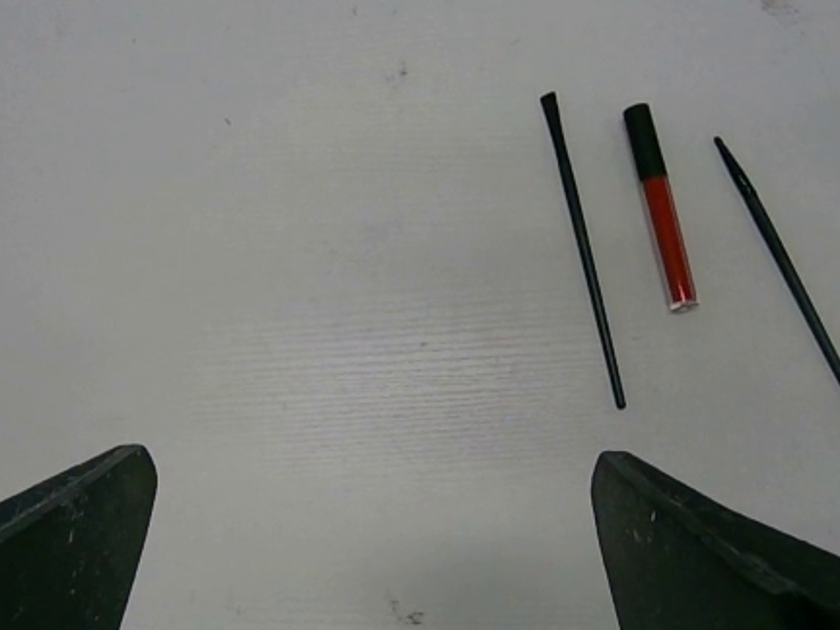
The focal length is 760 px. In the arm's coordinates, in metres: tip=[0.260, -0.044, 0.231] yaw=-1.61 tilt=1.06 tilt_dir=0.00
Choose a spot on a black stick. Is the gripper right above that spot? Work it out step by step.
Black stick: at (584, 257)
Spot straight below the gripper: (417, 489)
Gap right in the image ≈ 0.082 m
Gap up in the image ≈ 0.112 m
Image right, in the arm's axes = (cos(yaw), sin(yaw)) = (cos(-1.61), sin(-1.61)) = (-0.039, -0.999)
Image up, in the arm's axes = (-sin(yaw), cos(yaw)) = (0.999, -0.039)
Move = gap right × image right + gap up × image up = 0.082 × (-0.039, -0.999) + 0.112 × (0.999, -0.039) = (0.109, -0.086) m
Target = tip + move = (0.260, -0.044) + (0.109, -0.086) = (0.369, -0.130) m
Distance to move = √(0.109² + (-0.086)²) = 0.139 m
Lined up (within 0.02 m)? 0.139 ≥ 0.02, so no
